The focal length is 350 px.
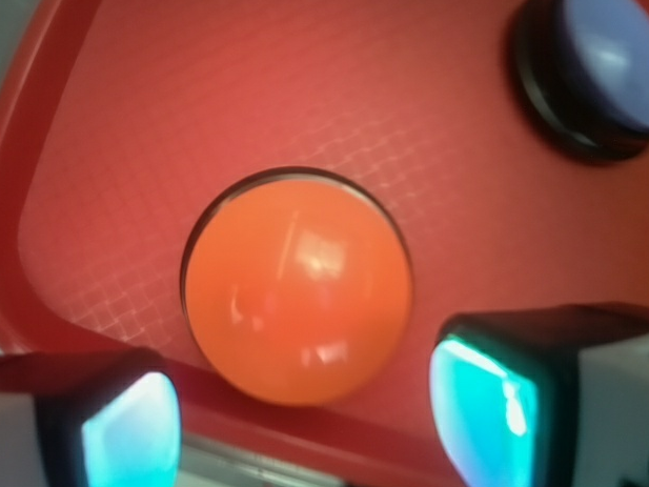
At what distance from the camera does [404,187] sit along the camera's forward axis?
0.14m

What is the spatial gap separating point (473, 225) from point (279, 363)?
9.9cm

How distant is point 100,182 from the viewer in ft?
0.44

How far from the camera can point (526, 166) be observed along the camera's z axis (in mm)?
150

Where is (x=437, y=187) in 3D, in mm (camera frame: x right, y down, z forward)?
(47, -23, 146)

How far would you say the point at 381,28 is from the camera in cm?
14.7

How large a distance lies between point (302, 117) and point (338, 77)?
23 mm

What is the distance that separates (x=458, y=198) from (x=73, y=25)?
0.18m

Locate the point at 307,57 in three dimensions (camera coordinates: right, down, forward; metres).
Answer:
(-0.007, -0.078, 0.143)

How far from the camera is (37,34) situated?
119 mm

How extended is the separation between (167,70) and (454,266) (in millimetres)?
145

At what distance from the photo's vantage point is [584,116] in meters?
0.13

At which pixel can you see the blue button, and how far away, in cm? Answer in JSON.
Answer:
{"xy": [604, 62], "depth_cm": 12.4}

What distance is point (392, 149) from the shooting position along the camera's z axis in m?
0.14

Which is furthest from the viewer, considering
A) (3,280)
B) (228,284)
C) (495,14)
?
(495,14)

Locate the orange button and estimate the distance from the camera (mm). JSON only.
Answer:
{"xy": [299, 287], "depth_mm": 102}

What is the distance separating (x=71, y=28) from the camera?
12.8 cm

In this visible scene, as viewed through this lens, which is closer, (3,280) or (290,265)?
(290,265)

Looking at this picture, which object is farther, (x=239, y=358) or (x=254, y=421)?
(x=254, y=421)
